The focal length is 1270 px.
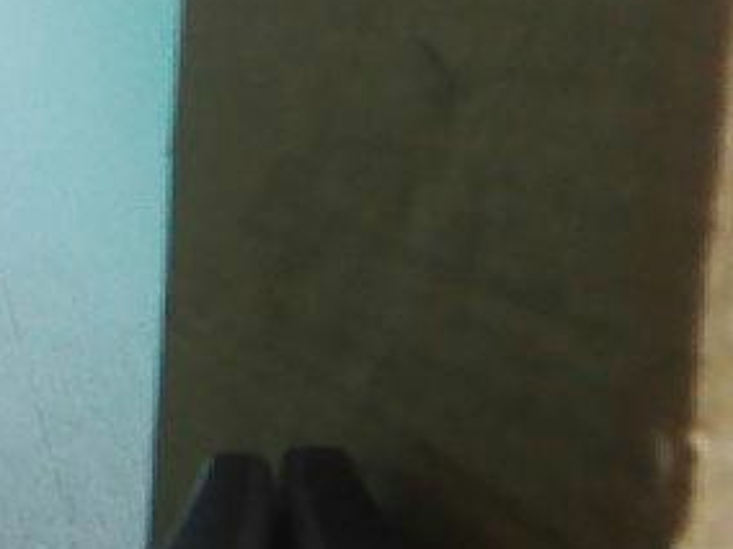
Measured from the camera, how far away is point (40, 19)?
64.2cm

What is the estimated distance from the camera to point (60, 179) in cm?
59.6

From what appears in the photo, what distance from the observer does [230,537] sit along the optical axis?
0.098m

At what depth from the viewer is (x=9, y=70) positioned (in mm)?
606

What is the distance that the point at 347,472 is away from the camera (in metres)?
0.111
